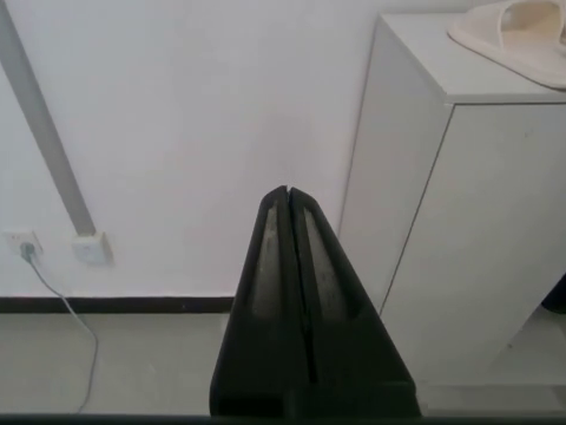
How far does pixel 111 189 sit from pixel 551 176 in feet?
2.096

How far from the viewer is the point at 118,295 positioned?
2.856 ft

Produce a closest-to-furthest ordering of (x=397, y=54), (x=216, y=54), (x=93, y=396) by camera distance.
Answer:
(x=397, y=54) < (x=216, y=54) < (x=93, y=396)

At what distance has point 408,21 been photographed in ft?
1.633

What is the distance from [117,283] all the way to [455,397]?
76.8cm

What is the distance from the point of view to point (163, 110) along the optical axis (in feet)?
1.933

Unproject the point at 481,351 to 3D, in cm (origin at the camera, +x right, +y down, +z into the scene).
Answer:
(32.0, 22.4, 64.1)

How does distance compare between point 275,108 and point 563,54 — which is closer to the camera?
point 563,54

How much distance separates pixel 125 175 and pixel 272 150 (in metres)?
0.262

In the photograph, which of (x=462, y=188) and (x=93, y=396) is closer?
(x=462, y=188)

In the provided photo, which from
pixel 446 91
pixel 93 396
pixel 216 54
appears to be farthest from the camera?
pixel 93 396

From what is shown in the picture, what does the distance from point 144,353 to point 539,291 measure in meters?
0.754

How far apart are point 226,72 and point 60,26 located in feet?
0.758

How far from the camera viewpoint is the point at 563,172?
0.398 metres

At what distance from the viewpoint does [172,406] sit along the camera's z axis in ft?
2.491

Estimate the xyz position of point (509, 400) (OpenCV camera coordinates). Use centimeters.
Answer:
(47.2, 39.3, 82.8)

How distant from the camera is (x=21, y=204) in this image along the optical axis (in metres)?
0.685

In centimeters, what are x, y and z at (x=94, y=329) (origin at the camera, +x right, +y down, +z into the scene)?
(-44.4, 27.7, 87.4)

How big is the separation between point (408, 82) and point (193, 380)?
0.713 meters

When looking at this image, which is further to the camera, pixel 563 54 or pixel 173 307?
pixel 173 307

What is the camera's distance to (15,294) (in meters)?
0.847

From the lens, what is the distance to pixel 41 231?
731mm

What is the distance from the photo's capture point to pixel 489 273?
1.634ft
